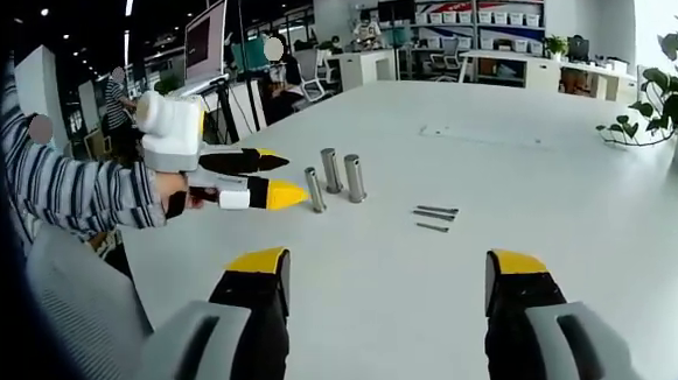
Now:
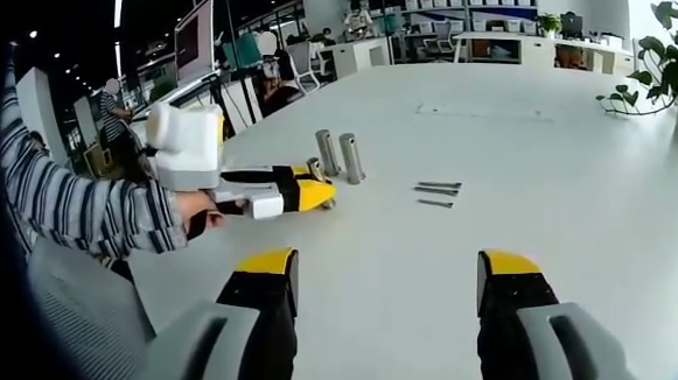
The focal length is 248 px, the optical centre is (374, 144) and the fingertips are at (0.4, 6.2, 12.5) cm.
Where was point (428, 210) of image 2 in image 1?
[425, 233]
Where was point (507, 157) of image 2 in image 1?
[504, 185]
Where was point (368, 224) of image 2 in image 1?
[366, 243]
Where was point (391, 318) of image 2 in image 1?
[384, 333]
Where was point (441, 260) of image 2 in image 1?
[435, 282]
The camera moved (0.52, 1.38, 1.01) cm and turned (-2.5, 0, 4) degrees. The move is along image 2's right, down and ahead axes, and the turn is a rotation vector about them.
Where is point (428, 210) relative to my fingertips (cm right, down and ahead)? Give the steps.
In image 1: (425, 233)
Lens distortion: small
Without the rotation = (425, 233) rotated by (2.5, 0, -4) degrees = (430, 217)
Shift in y = 217 - 210 = 7 px, too small to triangulate
Depth: about 25.7 cm
Right of the camera: about 5.8 cm
Down from the camera: about 7.1 cm
Offset = (right, down, depth) - fingertips = (5.8, 7.1, 25.7) - (0.4, 6.2, 12.5) = (5.4, 0.9, 13.2) cm
Between the fingers? no
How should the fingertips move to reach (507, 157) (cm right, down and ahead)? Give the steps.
In image 1: (504, 185)
Lens distortion: too large to triangulate
Depth: about 31.7 cm
Right of the camera: about 18.9 cm
Down from the camera: about 1.9 cm
Offset = (right, down, depth) - fingertips = (18.9, 1.9, 31.7) - (0.4, 6.2, 12.5) = (18.5, -4.3, 19.2) cm
Between the fingers? no
